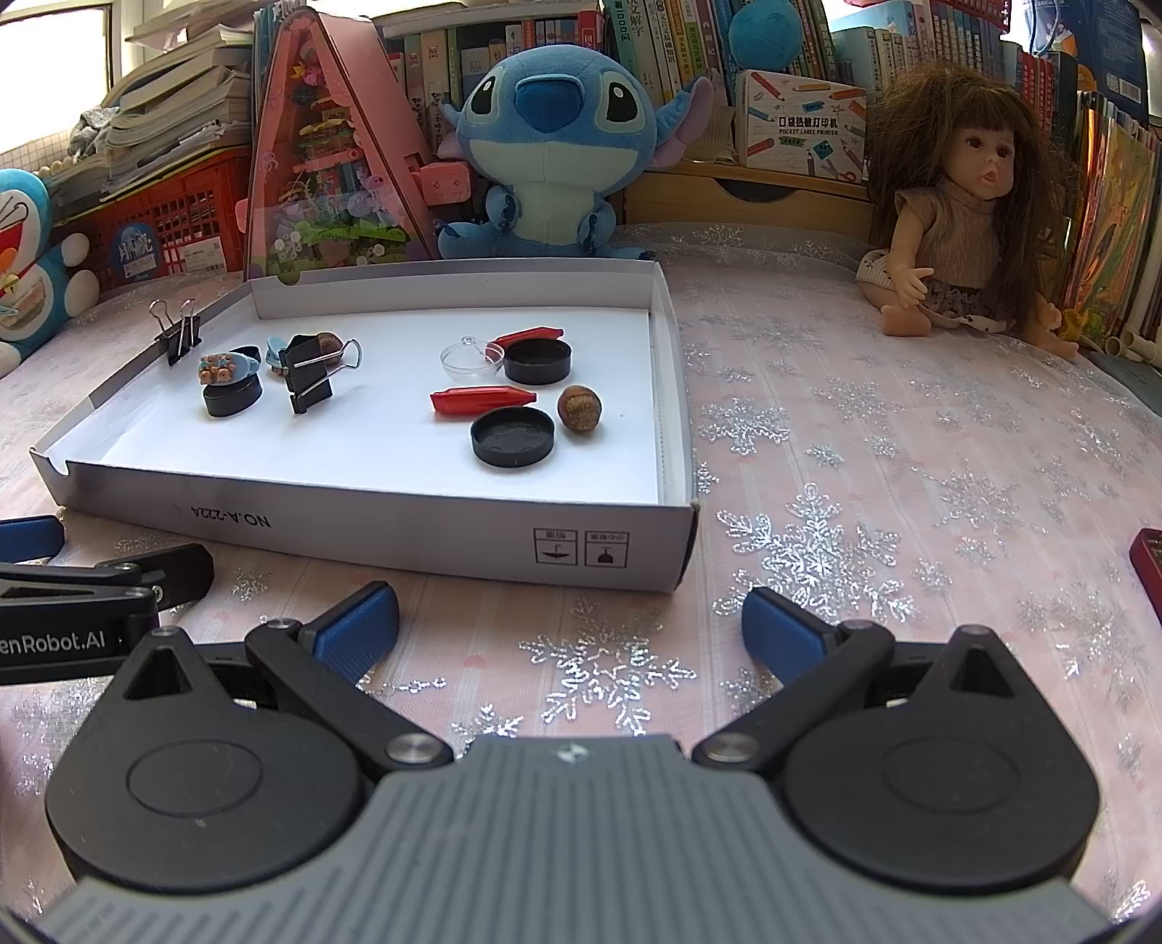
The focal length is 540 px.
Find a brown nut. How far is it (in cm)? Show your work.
Position in the image: (579, 409)
Endpoints: (573, 432), (584, 387)
Apparent size = sqrt((584 - 573)**2 + (432 - 387)**2) = 46 px
Physical size ~ 1.9 cm
Distance from the camera = focal length * physical size / apparent size = 540 * 1.9 / 46 = 22.3 cm
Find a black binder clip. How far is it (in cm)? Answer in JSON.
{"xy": [309, 367], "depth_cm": 23.7}
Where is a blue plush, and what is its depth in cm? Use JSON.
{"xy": [556, 157], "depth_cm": 33.0}
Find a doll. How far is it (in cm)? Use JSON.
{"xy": [959, 218], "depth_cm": 31.8}
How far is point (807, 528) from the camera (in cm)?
18.3
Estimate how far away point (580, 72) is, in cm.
30.1
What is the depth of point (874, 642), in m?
0.076
